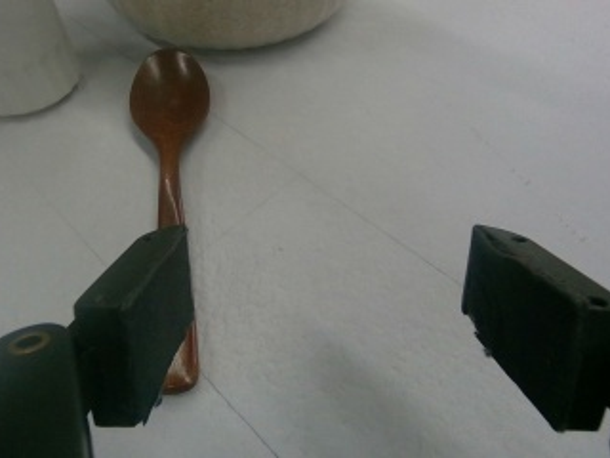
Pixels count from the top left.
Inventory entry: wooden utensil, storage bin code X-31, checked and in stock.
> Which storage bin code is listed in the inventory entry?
The listed storage bin code is X-31.
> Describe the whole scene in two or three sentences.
A reddish-brown wooden spoon lies on a white surface marked with thin dark lines. Parts of two pale, off-white objects are visible along the top and left edges. Two dark gripper fingers reach in from the left and right sides.
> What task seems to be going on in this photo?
Possibly reaching for tableware
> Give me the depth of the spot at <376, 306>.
0.161 meters
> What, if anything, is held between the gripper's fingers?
Nothing; the fingers are open
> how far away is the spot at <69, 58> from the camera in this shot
0.220 meters
